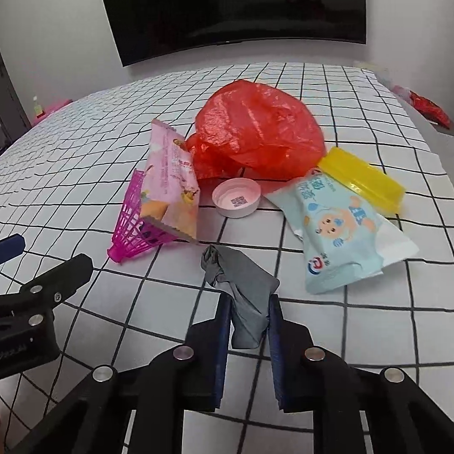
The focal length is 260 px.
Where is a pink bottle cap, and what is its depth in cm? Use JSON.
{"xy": [236, 198], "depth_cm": 21.7}
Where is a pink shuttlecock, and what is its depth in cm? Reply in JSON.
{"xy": [136, 227], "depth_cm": 18.3}
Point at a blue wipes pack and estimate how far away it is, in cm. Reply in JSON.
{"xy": [343, 231], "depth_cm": 14.6}
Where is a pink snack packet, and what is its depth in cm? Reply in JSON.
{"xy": [172, 180], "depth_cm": 16.5}
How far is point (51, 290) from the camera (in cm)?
10.1
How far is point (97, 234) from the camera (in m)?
0.22
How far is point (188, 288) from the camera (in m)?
0.17
